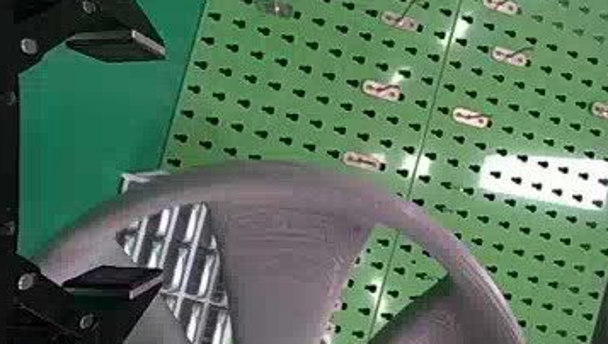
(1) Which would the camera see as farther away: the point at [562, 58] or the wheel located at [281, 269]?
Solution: It's the point at [562, 58].
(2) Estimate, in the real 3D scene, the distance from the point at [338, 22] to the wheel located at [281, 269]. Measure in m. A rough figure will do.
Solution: Around 0.65 m.
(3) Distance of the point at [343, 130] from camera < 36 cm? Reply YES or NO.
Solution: NO.
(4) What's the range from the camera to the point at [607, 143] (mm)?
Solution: 753 mm.
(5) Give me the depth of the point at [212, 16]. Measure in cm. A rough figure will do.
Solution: The point at [212, 16] sits about 72 cm away.
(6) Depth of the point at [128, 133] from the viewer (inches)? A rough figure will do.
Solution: Maybe 22 in.
